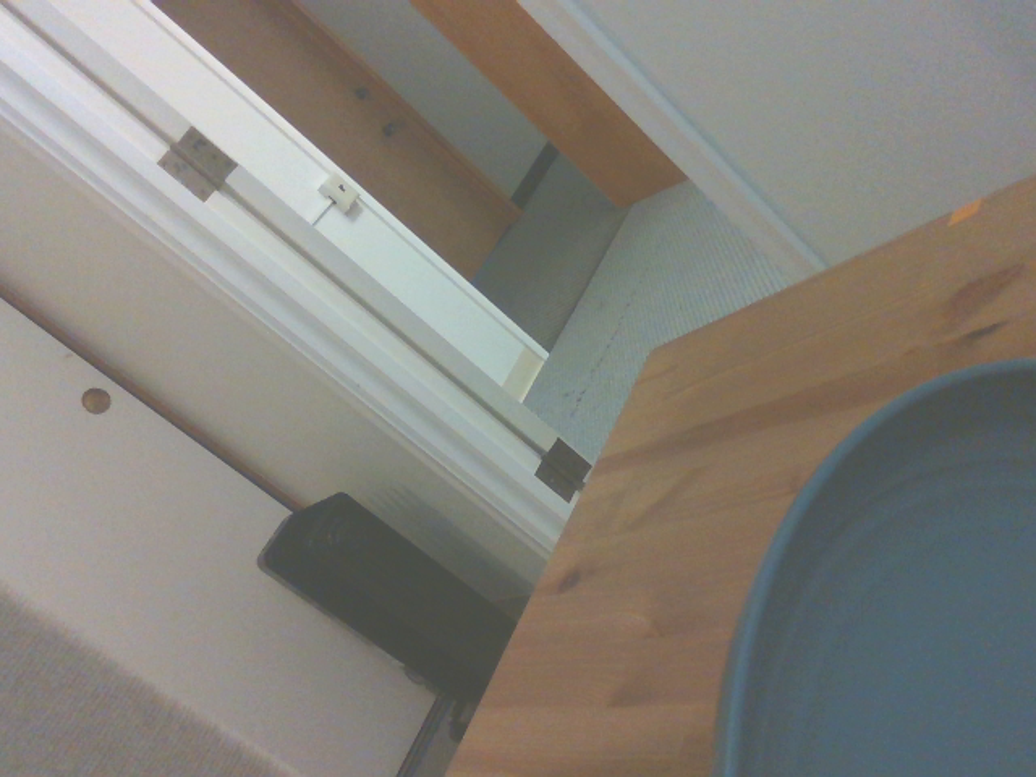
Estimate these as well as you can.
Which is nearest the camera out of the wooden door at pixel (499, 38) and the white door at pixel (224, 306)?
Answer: The white door
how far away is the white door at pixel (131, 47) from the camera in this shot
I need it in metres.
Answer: About 2.99 m
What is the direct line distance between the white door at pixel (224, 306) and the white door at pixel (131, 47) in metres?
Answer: About 1.69 m
